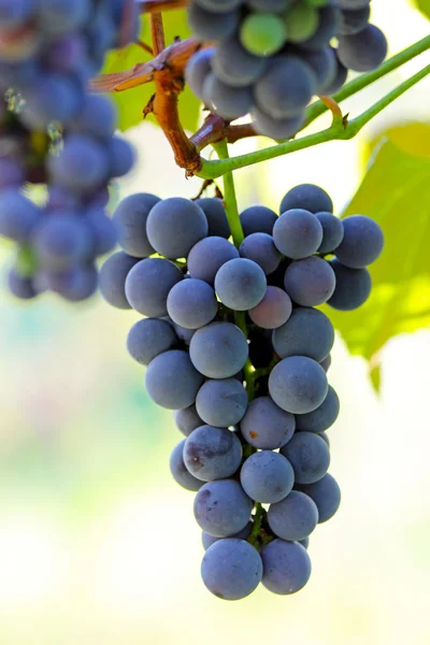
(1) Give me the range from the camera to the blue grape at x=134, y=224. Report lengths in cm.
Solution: That's 31.9cm.
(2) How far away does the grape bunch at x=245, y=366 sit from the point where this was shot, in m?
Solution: Roughly 0.325m.
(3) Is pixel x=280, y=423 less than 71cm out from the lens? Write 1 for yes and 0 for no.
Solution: 1
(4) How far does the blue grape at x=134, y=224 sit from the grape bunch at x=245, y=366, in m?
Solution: It comes to 0.051m.
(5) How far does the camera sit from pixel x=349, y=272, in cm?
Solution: About 33.7cm.
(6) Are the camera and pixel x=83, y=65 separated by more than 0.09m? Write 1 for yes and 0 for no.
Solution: 1
